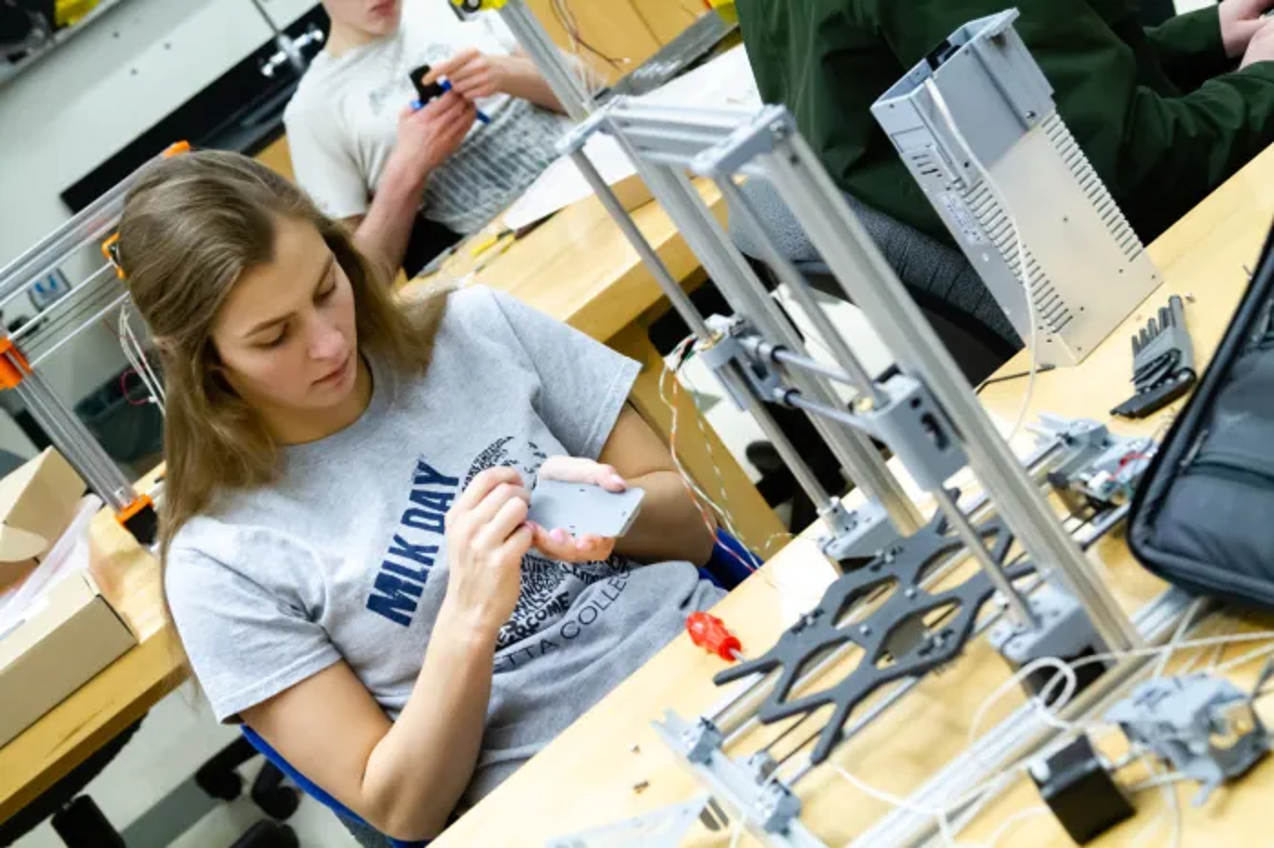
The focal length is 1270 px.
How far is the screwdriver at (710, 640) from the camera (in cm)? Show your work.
Edges: (686, 618), (742, 653)
Physical size across the line of sight ~ 5.7 cm
Size in pixels = sqrt((742 - 686)**2 + (653 - 618)**2) = 66 px
Distance = focal length * physical size / size in pixels = 1270 * 5.7 / 66 = 109.7 cm
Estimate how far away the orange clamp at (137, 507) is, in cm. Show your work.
Edges: (116, 517), (151, 498)
Physical size across the line of sight ~ 6.5 cm
Size in pixels = sqrt((151 - 116)**2 + (517 - 498)**2) = 40 px
Distance = focal length * physical size / size in pixels = 1270 * 6.5 / 40 = 206.4 cm
